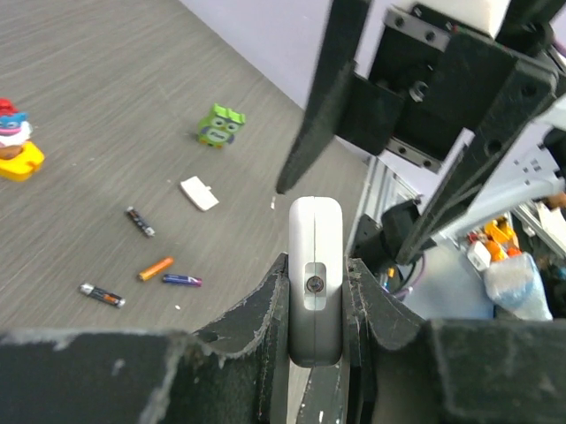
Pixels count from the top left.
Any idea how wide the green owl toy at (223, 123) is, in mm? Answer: roughly 49 mm
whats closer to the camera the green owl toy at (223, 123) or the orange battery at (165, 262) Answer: the orange battery
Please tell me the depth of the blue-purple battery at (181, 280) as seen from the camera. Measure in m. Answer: roughly 0.445 m
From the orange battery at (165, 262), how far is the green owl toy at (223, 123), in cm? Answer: roughly 22.2 cm
